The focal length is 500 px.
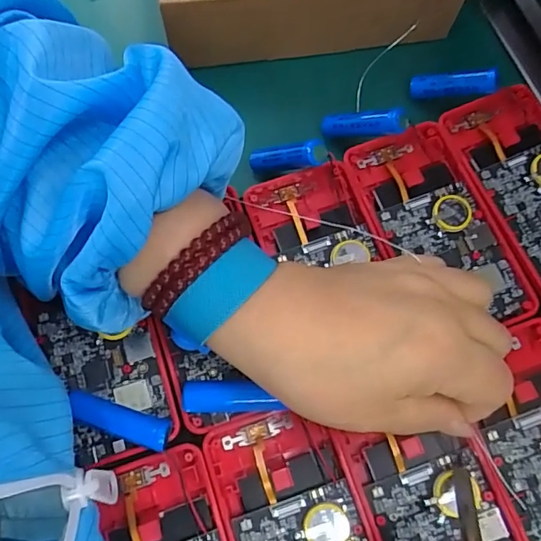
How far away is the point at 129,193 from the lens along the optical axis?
16.9 cm

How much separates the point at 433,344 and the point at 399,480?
0.083 m

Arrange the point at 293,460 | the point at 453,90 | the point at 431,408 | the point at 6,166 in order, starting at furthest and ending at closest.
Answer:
1. the point at 453,90
2. the point at 293,460
3. the point at 431,408
4. the point at 6,166

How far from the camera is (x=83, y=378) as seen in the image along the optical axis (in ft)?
0.823

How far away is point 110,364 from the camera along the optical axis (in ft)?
0.828

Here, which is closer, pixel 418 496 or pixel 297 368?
pixel 297 368

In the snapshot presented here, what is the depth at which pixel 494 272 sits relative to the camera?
0.883 ft

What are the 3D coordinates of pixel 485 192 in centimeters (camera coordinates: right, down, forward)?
(12.1, -4.4, 28.2)

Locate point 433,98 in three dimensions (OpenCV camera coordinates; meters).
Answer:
(0.102, -0.107, 0.313)

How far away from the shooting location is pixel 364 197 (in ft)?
0.937

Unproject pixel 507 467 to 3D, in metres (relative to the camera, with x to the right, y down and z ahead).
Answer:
(0.113, 0.094, 0.239)

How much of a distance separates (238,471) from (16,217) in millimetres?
151

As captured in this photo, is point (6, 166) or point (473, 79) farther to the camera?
point (473, 79)

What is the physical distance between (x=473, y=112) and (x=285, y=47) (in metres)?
0.124

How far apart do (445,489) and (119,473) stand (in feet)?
0.501

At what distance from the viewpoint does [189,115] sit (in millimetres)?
191

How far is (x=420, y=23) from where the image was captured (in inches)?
12.58

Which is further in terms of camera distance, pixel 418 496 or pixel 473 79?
pixel 473 79

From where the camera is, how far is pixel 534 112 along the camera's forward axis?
0.977ft

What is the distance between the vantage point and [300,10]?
11.63 inches

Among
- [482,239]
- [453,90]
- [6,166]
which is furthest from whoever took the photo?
[453,90]

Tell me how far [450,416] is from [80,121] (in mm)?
200

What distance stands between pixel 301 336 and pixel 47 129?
4.63 inches
